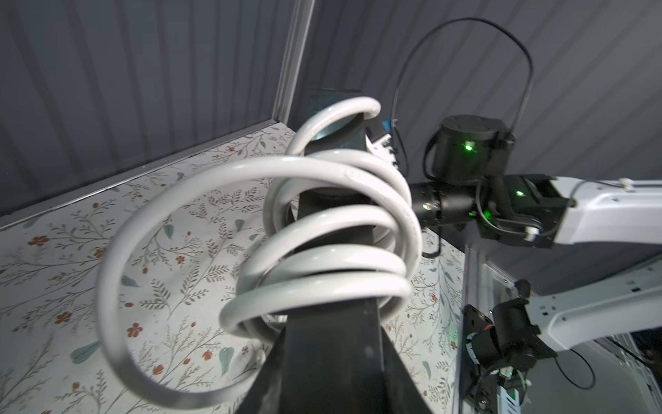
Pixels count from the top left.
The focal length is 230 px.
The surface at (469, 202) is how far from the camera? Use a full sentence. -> The camera's distance to the surface at (469, 202) comes out to 27.6 centimetres.
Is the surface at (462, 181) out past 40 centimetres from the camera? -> No
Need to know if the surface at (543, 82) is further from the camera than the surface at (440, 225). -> Yes
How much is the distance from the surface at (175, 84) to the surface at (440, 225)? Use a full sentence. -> The estimated distance from the surface at (440, 225) to the surface at (175, 84) is 54.3 centimetres.
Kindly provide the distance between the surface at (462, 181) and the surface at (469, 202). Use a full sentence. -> Measured point to point, the surface at (462, 181) and the surface at (469, 202) are 3.0 centimetres apart.
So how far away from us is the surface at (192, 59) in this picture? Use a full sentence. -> The surface at (192, 59) has a depth from the camera of 46.4 centimetres.
